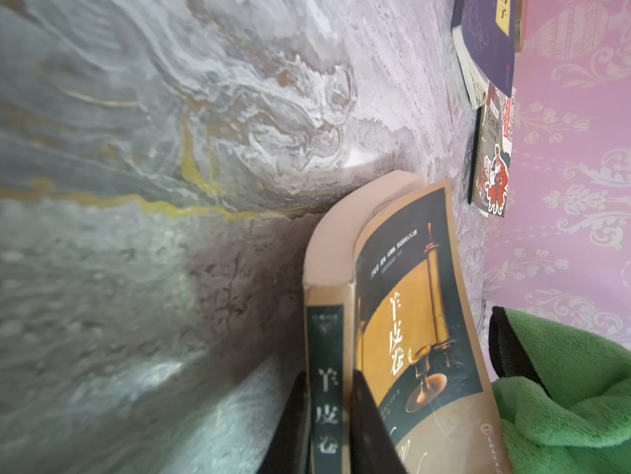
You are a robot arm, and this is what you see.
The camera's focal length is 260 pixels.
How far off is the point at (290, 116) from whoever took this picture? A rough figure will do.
About 11 cm

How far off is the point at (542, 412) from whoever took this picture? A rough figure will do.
About 16 cm

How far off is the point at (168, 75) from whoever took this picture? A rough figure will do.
About 7 cm

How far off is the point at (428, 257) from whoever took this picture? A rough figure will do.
About 17 cm

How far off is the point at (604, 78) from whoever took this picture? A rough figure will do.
About 43 cm

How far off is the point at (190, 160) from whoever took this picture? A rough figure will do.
About 8 cm

